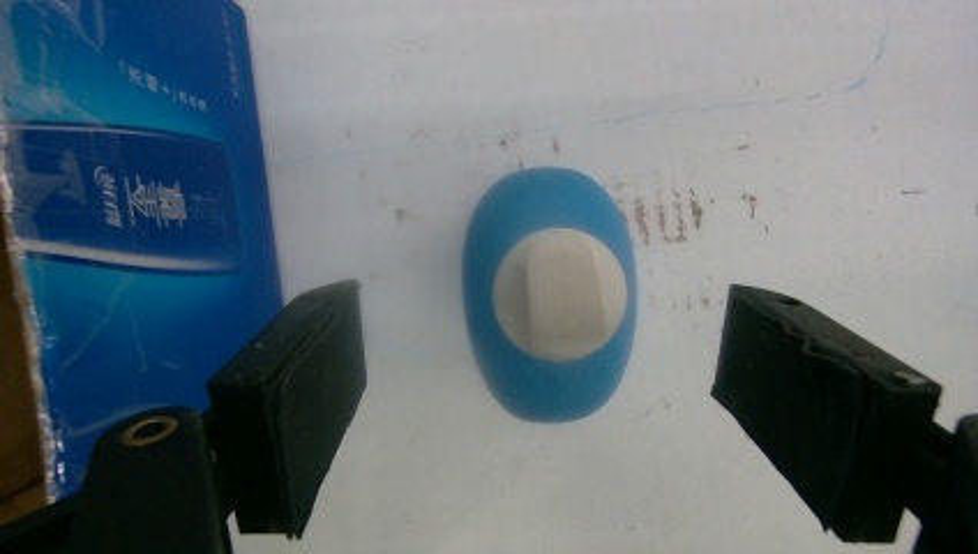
Determine the vector, in m, from the camera's origin to the white cylindrical stub, with components along x right, y down, z forward. -> 0.016, 0.002, 0.112
